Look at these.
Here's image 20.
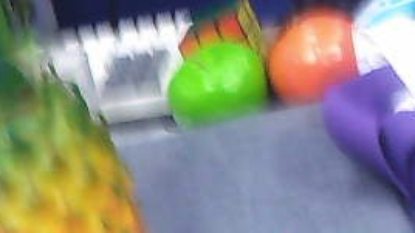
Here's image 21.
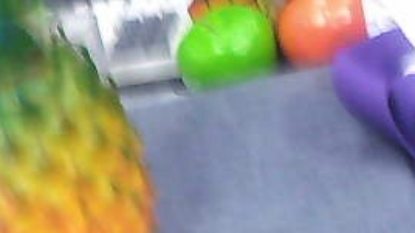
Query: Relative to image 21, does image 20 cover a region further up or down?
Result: up
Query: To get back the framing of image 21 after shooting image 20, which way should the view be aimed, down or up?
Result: down
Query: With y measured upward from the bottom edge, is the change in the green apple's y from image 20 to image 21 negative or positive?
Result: positive
